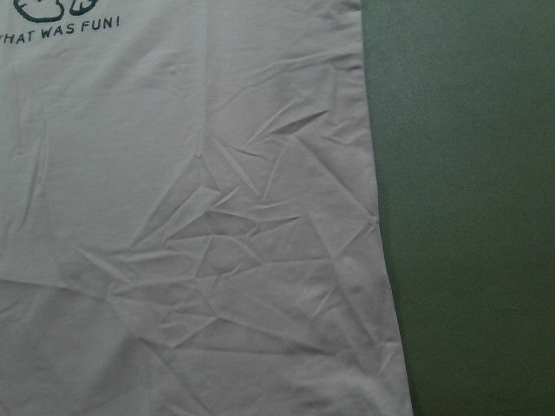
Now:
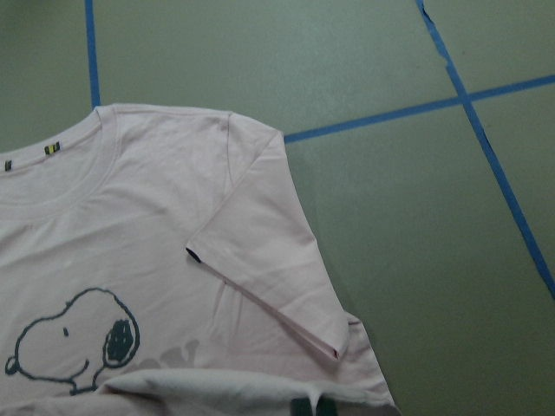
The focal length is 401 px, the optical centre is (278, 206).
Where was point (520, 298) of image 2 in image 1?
out of view
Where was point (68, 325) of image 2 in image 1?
out of view
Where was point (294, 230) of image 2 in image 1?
out of view
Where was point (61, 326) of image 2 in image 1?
out of view
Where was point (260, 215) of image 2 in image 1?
out of view
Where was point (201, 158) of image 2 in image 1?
out of view
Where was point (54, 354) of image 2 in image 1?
out of view
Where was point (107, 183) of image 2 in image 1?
out of view
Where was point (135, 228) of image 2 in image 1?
out of view
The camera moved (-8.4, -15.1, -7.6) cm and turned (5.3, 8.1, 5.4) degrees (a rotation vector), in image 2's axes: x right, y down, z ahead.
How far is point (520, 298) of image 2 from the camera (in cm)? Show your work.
Same point in image 1: out of view, so can't triangulate
Estimated depth ≈ 35.2 cm
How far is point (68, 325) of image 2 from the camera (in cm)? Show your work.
Same point in image 1: out of view, so can't triangulate
Estimated depth ≈ 36.5 cm
